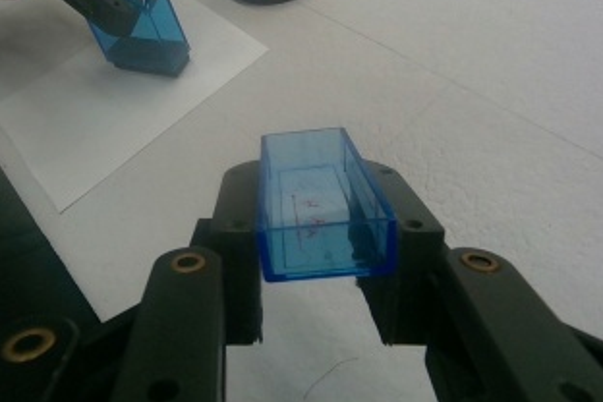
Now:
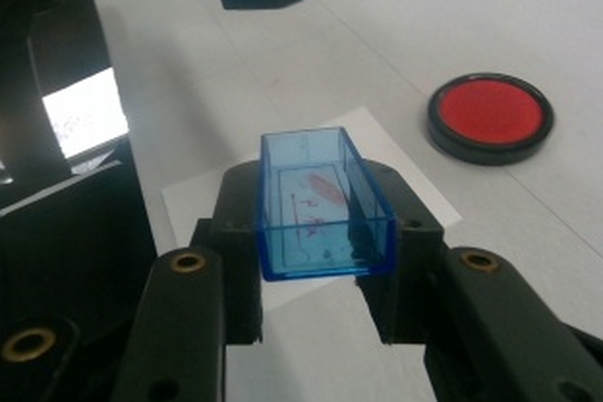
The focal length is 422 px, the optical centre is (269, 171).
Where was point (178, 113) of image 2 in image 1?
out of view
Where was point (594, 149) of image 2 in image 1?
out of view
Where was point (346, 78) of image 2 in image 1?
out of view
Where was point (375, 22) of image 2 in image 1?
out of view
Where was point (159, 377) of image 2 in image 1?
on the gripper
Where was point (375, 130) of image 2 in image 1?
[185, 2]
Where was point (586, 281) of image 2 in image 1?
[365, 60]
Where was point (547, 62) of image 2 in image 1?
out of view
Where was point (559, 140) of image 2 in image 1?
out of view
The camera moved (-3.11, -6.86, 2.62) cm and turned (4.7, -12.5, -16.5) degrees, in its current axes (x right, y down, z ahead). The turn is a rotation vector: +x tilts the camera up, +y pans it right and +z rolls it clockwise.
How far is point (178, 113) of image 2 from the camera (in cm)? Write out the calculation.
Match in image 1: out of view, so can't triangulate
Depth by eye ≈ 32.1 cm
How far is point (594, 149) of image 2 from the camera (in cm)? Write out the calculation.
Match in image 1: out of view, so can't triangulate
Depth by eye ≈ 23.3 cm
